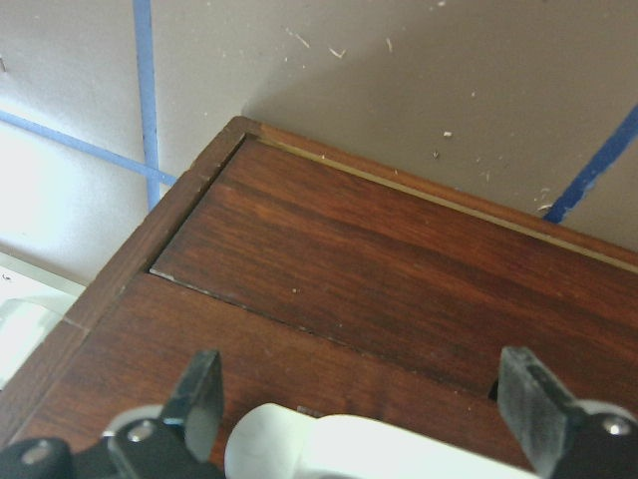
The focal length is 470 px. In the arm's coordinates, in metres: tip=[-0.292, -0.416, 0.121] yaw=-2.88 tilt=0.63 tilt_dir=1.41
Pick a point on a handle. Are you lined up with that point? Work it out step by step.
Handle: pixel (329, 443)
Where the gripper would land if lowered straight down: (419, 151)
Offset right in the picture ≈ -0.004 m
Offset up in the picture ≈ -0.018 m
Picture right, in the arm's axes = (cos(yaw), sin(yaw)) = (cos(-2.88), sin(-2.88)) = (-0.966, -0.259)
Picture up, in the arm's axes = (-sin(yaw), cos(yaw)) = (0.259, -0.966)
Move = offset right × picture right + offset up × picture up = -0.004 × (-0.966, -0.259) + (-0.018) × (0.259, -0.966) = (-0.001, 0.018) m
New position = tip + move = (-0.292, -0.416) + (-0.001, 0.018) = (-0.293, -0.398) m
Distance to move = √((-0.001)² + 0.018²) = 0.018 m
Lined up (within 0.02 m)? 0.018 < 0.02, so yes
